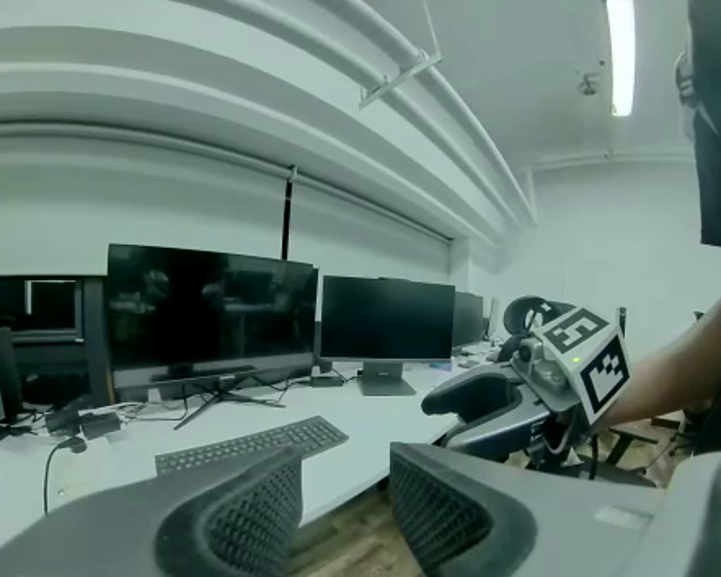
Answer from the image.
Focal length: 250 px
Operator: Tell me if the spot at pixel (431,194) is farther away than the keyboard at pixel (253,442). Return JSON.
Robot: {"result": true}
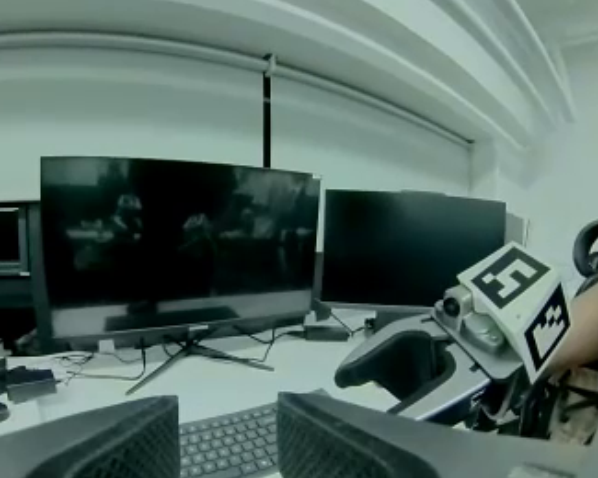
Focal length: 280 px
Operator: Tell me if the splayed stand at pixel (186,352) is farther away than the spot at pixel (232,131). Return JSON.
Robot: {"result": false}
